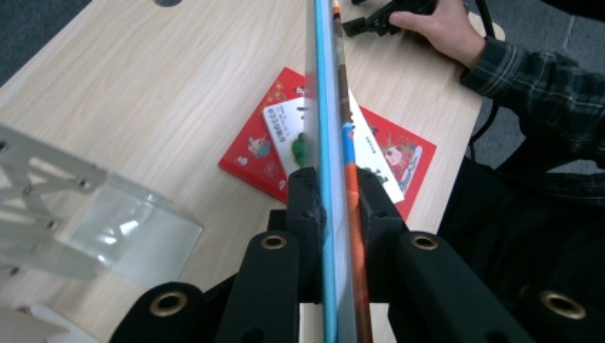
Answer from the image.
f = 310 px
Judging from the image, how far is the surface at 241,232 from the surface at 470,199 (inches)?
14.8
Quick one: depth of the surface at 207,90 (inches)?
17.3
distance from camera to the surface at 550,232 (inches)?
16.9
